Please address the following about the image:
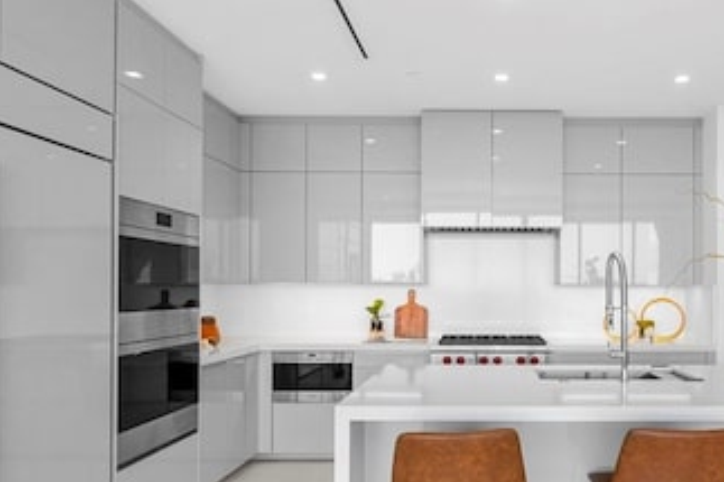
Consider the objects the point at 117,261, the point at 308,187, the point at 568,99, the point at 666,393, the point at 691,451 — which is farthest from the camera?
the point at 308,187

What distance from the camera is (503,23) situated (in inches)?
128

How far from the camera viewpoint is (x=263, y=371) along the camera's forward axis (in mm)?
4840

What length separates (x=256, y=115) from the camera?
17.3 ft

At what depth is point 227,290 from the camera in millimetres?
5730

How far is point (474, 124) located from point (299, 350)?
6.64 feet

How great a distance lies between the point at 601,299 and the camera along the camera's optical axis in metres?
5.06

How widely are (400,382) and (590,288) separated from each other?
296 centimetres

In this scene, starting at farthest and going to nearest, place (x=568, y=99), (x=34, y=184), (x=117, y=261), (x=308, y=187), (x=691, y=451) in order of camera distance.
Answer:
(x=308, y=187) > (x=568, y=99) > (x=117, y=261) > (x=34, y=184) > (x=691, y=451)

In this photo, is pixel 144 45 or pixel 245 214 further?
pixel 245 214

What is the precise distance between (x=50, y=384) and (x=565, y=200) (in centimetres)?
344

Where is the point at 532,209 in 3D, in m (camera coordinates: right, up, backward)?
(1.24, 0.23, -4.71)

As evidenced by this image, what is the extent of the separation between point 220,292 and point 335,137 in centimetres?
159

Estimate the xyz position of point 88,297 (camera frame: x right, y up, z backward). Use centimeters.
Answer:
(-106, -24, -295)

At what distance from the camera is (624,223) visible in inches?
184

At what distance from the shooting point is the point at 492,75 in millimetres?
4029

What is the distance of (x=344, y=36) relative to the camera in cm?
363

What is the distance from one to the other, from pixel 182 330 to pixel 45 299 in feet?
3.76

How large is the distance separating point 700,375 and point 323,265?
3.10 metres

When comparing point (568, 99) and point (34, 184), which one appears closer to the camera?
point (34, 184)

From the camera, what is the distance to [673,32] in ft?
10.4

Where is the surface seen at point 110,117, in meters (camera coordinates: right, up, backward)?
(-1.04, 0.51, -3.20)

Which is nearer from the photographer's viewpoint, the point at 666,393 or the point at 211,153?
the point at 666,393
